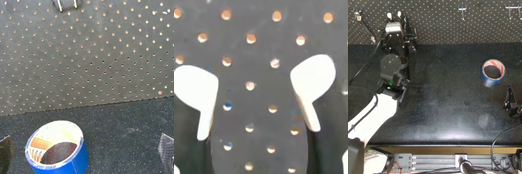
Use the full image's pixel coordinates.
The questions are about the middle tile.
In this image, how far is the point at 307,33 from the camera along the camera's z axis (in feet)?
0.47

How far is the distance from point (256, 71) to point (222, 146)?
51mm

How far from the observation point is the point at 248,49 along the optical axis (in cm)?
14.8

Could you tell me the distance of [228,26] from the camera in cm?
14.4

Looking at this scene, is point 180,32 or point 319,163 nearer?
point 319,163

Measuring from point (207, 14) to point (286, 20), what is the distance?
0.04m

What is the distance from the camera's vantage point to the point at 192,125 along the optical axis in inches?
3.19

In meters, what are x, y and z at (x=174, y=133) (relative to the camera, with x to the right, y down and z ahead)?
(-0.025, 0.013, 0.083)

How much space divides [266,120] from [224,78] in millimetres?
33

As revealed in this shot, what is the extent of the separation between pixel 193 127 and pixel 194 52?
7.7 centimetres

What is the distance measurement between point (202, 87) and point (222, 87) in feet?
0.24

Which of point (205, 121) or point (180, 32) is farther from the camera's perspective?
point (180, 32)

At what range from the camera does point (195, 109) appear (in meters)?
0.08

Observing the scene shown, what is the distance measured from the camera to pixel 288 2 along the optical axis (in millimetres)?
139

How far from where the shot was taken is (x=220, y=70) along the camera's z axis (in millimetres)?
153

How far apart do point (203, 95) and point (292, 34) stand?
0.08m

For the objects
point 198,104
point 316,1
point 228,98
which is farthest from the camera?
point 228,98

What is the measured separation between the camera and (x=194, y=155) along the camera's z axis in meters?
0.08

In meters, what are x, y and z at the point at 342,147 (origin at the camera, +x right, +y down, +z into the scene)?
(0.024, 0.017, 0.086)

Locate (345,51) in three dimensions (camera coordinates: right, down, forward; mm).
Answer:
(43, -18, 146)

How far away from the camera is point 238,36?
0.479 feet

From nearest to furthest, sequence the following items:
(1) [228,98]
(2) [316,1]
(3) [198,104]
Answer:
(3) [198,104], (2) [316,1], (1) [228,98]

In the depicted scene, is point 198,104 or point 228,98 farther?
point 228,98
